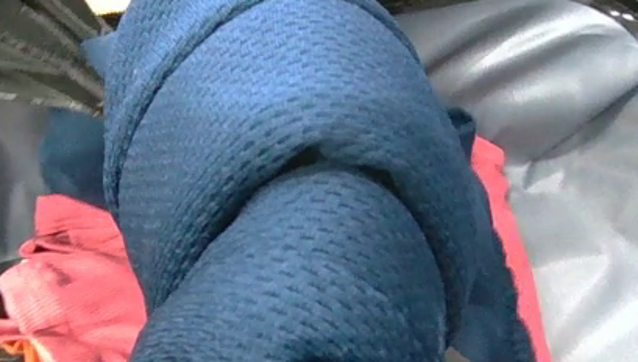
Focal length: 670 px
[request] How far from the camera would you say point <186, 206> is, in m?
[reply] I'd say 0.089 meters.
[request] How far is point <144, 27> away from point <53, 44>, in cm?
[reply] Around 11.6 centimeters.
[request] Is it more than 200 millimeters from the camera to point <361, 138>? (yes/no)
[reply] no
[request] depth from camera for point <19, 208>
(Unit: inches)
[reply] Looks like 13.2 inches.
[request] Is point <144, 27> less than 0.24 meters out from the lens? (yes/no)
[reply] yes
